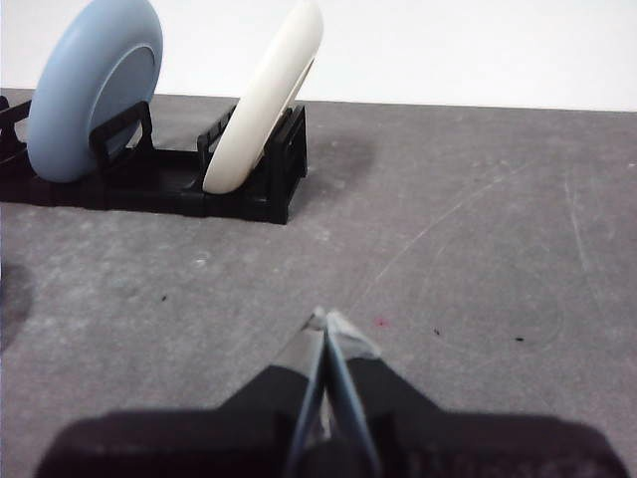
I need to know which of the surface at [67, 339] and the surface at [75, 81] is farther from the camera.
The surface at [75, 81]
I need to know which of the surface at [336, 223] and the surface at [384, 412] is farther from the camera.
The surface at [336, 223]
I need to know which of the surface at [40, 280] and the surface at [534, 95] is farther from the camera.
The surface at [534, 95]
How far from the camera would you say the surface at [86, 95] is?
About 14.5in
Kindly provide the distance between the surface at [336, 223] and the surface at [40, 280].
About 9.7in
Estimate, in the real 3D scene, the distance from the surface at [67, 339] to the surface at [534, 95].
About 27.9in
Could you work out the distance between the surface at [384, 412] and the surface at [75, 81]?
About 14.8in
